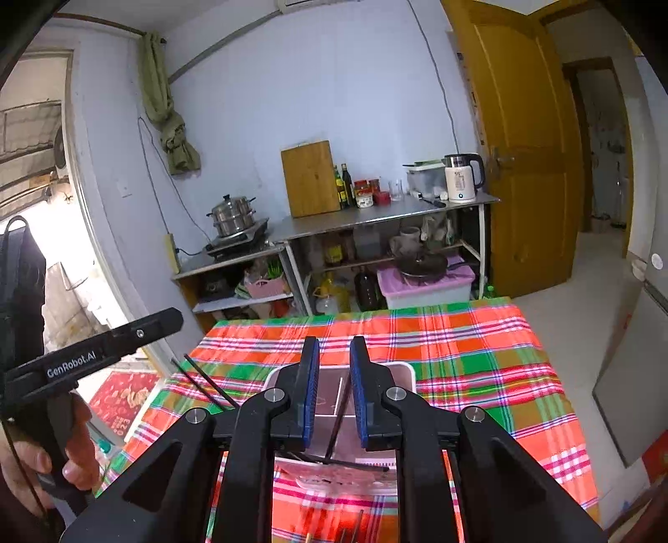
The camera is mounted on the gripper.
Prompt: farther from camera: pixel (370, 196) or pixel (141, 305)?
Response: Pixel (370, 196)

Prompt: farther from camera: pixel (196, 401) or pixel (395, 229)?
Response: Pixel (395, 229)

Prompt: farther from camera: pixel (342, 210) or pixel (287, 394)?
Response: Pixel (342, 210)

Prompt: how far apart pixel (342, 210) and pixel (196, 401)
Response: Around 1.28 metres

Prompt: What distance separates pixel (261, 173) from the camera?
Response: Around 1.54 metres

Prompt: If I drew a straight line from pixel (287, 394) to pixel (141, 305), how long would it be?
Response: Around 1.42 metres

